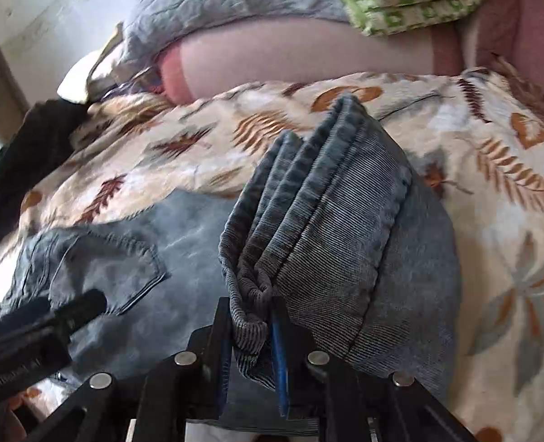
Input: depth of pixel x=274, y=259
A. 12.8 cm B. 21.4 cm
Output: A.
Input: Judging by depth only, is pixel x=469, y=196 nearer to the viewer than the bunched leg hems located at x=315, y=202?
A. No B. Yes
Output: A.
Input: Is pixel x=377, y=269 more than 20 cm from where the picture was taken?
A. No B. Yes
Output: A.
Input: Looking at this photo, is pixel x=233, y=265 or pixel x=167, y=175 farther from where the picture was taken?
A. pixel x=167, y=175 B. pixel x=233, y=265
Output: A.
